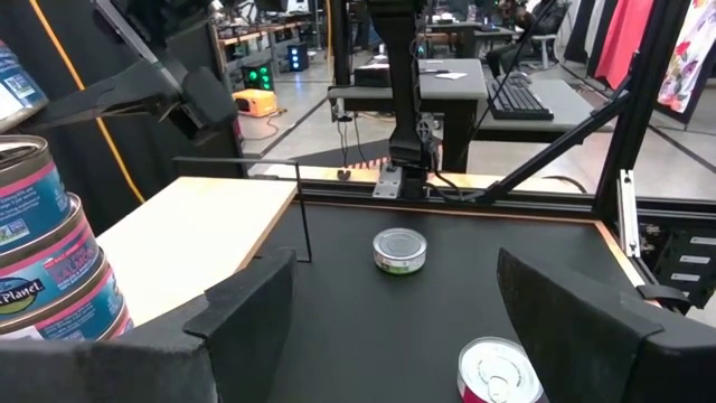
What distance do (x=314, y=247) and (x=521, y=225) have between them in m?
0.40

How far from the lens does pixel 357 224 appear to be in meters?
0.72

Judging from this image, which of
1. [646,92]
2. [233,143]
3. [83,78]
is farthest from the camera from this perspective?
[233,143]

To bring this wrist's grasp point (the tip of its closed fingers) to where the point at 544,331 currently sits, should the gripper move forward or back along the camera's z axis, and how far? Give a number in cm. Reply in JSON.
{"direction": "back", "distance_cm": 2.7}

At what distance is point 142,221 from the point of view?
465 millimetres

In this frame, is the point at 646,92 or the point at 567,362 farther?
the point at 646,92

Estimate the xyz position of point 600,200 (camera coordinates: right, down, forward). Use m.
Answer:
(0.462, -0.009, 0.692)

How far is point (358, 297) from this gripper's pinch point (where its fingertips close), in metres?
0.45

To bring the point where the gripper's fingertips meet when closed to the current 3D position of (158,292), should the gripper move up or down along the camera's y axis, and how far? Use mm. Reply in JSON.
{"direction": "down", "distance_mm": 65}

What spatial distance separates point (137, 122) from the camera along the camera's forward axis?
66.27 inches

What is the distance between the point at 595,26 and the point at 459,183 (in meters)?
5.83

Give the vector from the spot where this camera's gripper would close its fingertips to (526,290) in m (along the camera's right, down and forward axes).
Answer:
(0.031, 0.002, -0.020)

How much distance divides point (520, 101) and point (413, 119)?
67.1 cm

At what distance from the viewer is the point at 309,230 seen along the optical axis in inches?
28.09

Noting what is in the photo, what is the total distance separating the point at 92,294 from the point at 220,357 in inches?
9.00

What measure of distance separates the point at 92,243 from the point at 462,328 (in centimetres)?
42.5

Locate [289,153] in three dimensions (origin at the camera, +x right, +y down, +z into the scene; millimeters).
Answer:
(-662, -479, 3352)

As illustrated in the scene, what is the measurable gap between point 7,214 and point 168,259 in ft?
0.69

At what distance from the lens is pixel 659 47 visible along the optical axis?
22.16 inches

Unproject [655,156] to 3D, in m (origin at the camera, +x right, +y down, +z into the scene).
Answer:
(2.698, -0.455, 3.282)

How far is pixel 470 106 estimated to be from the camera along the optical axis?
104.7cm

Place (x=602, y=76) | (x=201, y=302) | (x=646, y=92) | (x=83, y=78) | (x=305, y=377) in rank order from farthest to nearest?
(x=602, y=76) > (x=83, y=78) > (x=646, y=92) > (x=305, y=377) > (x=201, y=302)

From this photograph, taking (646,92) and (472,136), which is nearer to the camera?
(646,92)

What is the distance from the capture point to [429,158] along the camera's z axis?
2.418 feet

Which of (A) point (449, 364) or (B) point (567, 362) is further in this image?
(A) point (449, 364)

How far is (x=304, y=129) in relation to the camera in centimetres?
395.4

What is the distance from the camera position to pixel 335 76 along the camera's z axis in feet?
3.88
